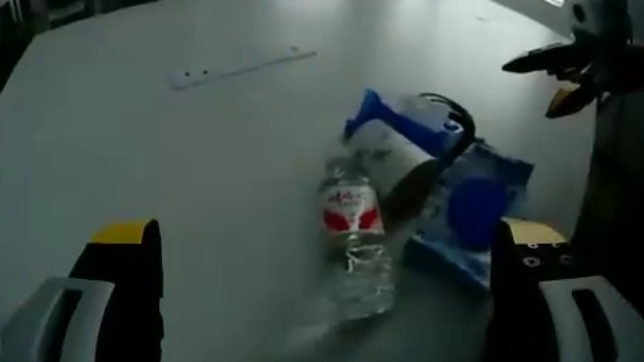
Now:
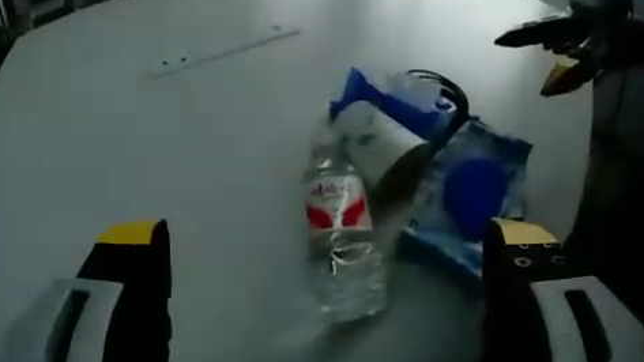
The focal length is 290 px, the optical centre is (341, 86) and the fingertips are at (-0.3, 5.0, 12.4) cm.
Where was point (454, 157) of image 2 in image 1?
[459, 175]
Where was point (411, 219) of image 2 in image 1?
[418, 230]
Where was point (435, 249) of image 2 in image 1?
[440, 257]
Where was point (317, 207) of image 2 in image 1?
[335, 212]
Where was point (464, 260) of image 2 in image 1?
[468, 268]
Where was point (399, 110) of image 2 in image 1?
[411, 130]
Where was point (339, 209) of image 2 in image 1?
[356, 214]
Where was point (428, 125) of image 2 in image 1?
[437, 144]
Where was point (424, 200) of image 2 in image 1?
[430, 214]
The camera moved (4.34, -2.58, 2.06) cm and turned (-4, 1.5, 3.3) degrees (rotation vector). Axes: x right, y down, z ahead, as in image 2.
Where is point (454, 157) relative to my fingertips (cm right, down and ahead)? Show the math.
In image 1: (459, 175)
Lens distortion: too large to triangulate
Depth by eye ≈ 31.5 cm
Right of the camera ≈ 13.3 cm
Down from the camera ≈ 8.3 cm
From the fingertips = (right, down, depth) - fingertips = (13.3, 8.3, 31.5) - (-0.3, 5.0, 12.4) = (13.6, 3.3, 19.1) cm
If I closed now, would that point be between the fingertips? no
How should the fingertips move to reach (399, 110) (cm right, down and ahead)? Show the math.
In image 1: (411, 130)
Lens distortion: too large to triangulate
Depth by eye ≈ 32.1 cm
Right of the camera ≈ 6.6 cm
Down from the camera ≈ 2.7 cm
From the fingertips = (right, down, depth) - fingertips = (6.6, 2.7, 32.1) - (-0.3, 5.0, 12.4) = (6.9, -2.3, 19.7) cm
If I closed now, would that point be between the fingertips? no
